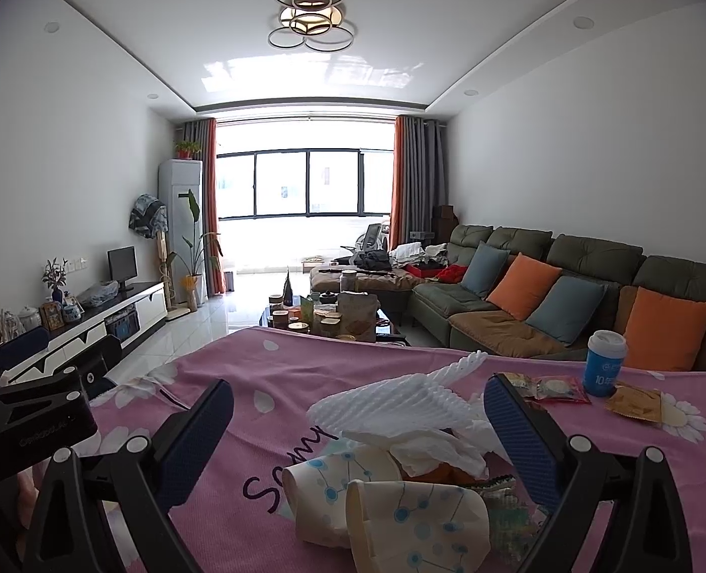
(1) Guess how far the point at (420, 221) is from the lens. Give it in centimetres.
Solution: Depth: 381.4 centimetres.
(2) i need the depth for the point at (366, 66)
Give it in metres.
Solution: 2.367 metres.
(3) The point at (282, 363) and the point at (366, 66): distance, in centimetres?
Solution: Just about 293.9 centimetres.
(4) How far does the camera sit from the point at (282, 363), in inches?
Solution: It's 16.1 inches away.
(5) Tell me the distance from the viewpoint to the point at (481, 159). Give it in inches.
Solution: I'd estimate 113.4 inches.
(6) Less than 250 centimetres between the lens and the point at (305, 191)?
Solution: nope
